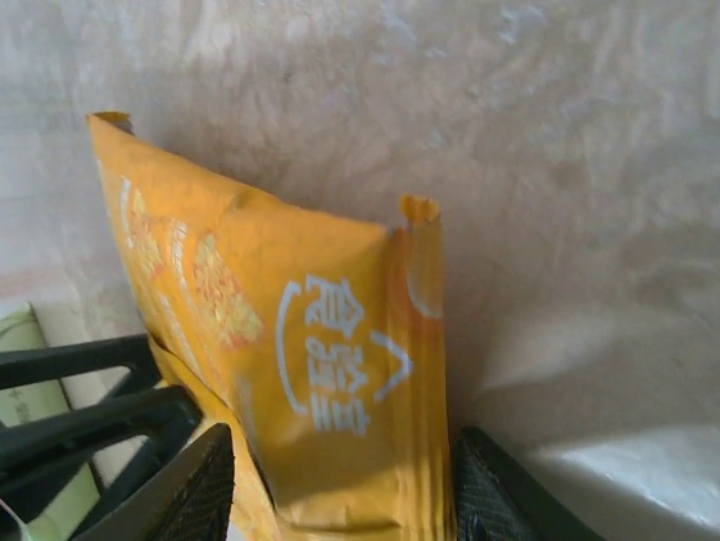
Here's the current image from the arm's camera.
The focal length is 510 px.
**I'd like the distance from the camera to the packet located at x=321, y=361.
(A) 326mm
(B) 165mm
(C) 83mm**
(C)

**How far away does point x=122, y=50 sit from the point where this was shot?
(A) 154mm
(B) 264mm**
(A)

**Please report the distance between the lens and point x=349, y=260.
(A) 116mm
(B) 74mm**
(B)

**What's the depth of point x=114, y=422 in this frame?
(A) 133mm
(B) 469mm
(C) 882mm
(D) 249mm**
(A)

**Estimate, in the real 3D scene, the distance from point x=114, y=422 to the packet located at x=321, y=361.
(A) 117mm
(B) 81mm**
(B)

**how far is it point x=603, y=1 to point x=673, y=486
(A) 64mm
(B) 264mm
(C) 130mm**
(A)

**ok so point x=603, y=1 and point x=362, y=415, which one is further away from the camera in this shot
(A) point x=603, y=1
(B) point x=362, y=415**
(B)

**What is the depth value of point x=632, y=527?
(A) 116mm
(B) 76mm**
(B)

